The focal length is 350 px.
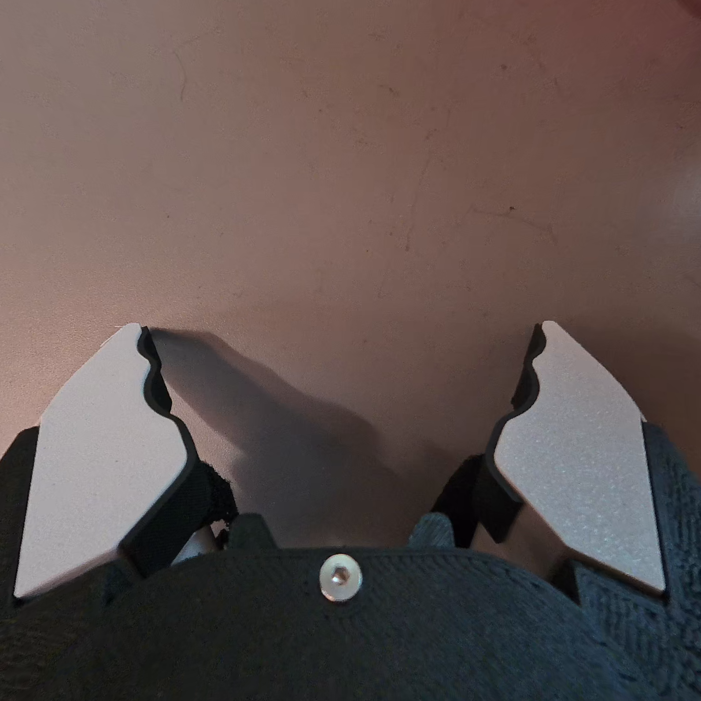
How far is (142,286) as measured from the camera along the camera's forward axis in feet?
0.441

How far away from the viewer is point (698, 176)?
0.144m

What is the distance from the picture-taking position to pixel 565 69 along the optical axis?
0.149 m

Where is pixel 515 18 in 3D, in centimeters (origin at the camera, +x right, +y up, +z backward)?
(7.3, 14.8, -15.2)

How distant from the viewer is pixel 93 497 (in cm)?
6.4

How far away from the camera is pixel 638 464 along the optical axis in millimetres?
71

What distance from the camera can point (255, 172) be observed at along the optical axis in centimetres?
14.1

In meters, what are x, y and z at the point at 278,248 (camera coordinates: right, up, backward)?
(-0.029, 0.041, -0.137)

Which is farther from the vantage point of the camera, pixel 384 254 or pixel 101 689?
pixel 384 254

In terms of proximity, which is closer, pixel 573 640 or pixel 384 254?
pixel 573 640

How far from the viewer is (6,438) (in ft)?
0.413

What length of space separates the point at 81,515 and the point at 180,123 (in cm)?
15.1

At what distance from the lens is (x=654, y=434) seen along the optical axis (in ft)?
0.254

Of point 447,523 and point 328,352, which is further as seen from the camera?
point 328,352

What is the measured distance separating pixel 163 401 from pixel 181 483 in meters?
0.037

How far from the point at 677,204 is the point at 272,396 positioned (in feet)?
0.580

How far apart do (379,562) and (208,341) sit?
0.342 ft

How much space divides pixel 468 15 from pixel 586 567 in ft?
0.678

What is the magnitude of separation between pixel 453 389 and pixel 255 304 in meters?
0.081

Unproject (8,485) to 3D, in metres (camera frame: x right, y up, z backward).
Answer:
(-0.064, -0.025, -0.066)

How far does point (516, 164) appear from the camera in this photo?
144 millimetres
